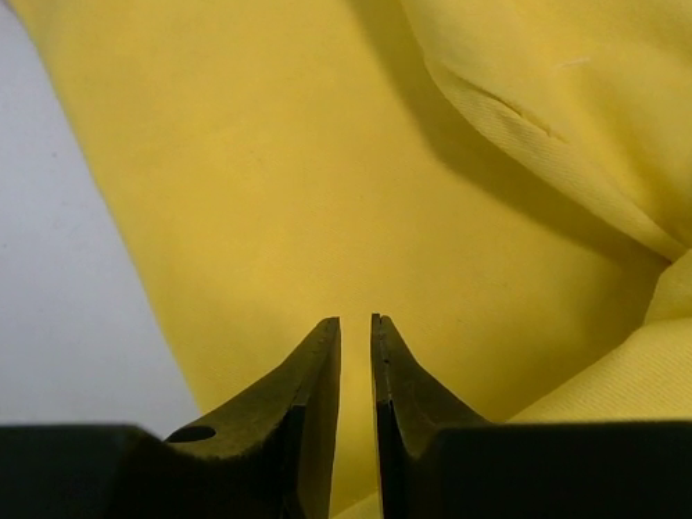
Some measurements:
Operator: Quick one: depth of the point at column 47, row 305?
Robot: approx. 256 millimeters
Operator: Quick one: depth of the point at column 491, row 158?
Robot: approx. 223 millimeters
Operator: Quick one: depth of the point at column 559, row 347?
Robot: approx. 208 millimeters
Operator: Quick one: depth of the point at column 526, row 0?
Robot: approx. 219 millimeters
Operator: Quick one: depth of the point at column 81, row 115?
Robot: approx. 262 millimeters
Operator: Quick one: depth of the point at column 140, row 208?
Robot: approx. 250 millimeters
